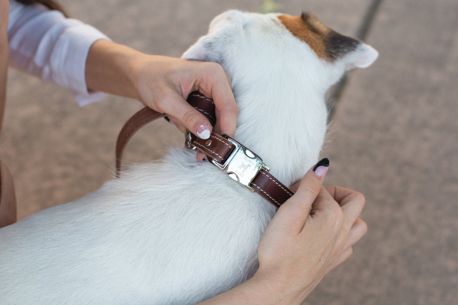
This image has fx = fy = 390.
Which is nearer to us in this shot, the point at 297,244 or the point at 346,53?
Answer: point at 297,244
If I'm looking through this camera, how far away is the metal buckle at pixel 242,165? I need it in cm. Number only.
Answer: 38.0
What is the distance between the camera and the point at 271,116? I need it in cm. Number only.
Answer: 40.4
Need depth of the point at 302,95 from the camera. I need it in cm. Number only.
Answer: 41.8
